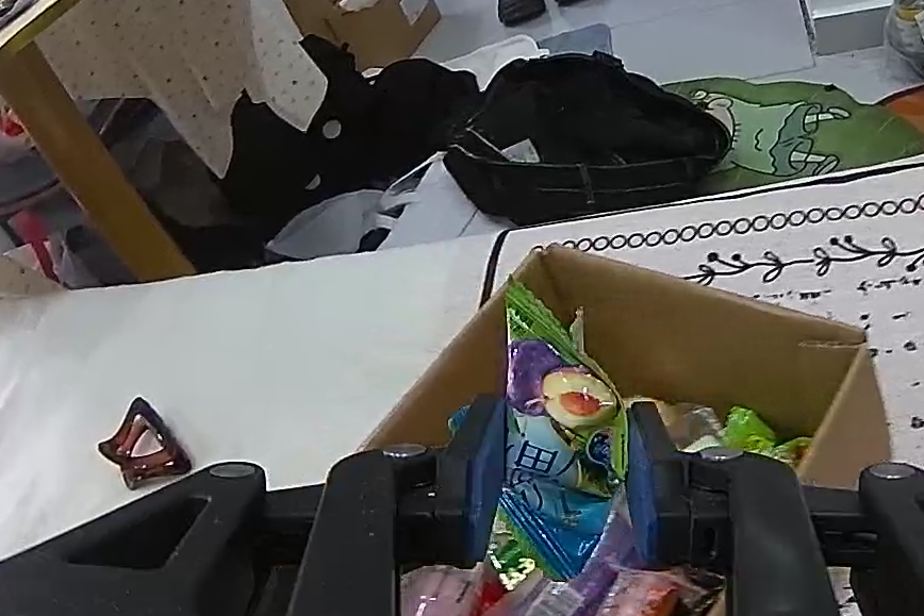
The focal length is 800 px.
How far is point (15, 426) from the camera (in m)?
0.565
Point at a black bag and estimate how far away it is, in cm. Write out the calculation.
Position in the image: (611, 140)
Edges: (445, 156), (706, 113)
Span in the image = sqrt((706 - 445)**2 + (156 - 113)**2) = 265 px
Actual span ~ 40.0 cm
Depth = focal length * actual span / span in the image = 800 * 40.0 / 265 = 120.8 cm
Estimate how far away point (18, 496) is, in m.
0.494
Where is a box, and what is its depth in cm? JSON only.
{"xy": [677, 342], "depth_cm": 32.7}
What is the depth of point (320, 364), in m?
0.498
